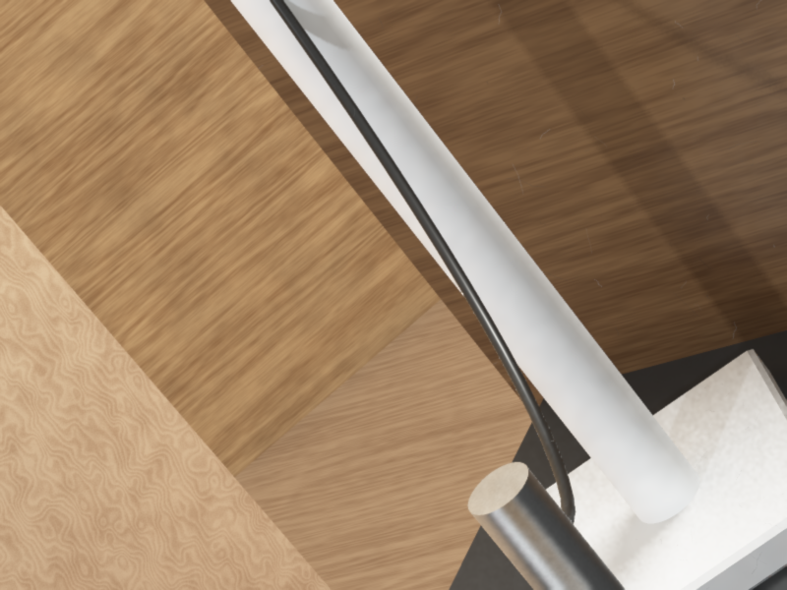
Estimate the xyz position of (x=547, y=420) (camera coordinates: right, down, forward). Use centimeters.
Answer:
(5.8, 4.7, 112.2)

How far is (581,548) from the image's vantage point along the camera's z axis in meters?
0.69

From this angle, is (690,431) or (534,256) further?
(534,256)

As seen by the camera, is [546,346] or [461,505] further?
[461,505]

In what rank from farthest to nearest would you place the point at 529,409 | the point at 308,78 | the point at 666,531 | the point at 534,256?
1. the point at 534,256
2. the point at 666,531
3. the point at 308,78
4. the point at 529,409

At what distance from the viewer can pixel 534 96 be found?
1.03 meters

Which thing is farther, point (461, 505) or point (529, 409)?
point (461, 505)

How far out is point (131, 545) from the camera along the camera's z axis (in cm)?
122.8

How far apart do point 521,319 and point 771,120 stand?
0.12m

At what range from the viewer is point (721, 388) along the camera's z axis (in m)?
1.03

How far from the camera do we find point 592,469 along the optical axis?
3.418 feet

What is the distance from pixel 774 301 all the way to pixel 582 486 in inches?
3.81

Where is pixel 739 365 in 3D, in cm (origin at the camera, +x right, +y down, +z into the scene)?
(12.0, 2.4, 103.5)

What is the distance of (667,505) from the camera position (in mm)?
985

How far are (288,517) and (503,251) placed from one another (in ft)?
6.80

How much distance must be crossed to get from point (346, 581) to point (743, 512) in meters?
1.88

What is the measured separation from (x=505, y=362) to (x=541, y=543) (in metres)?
0.17

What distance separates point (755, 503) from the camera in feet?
3.16

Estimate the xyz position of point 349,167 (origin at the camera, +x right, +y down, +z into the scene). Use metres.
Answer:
(-0.016, -0.047, 1.094)

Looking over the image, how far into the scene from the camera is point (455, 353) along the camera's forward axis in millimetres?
3048

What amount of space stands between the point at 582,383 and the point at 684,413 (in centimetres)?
8.2

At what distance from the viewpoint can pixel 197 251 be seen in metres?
3.06

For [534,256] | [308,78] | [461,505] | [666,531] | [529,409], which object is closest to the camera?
[529,409]
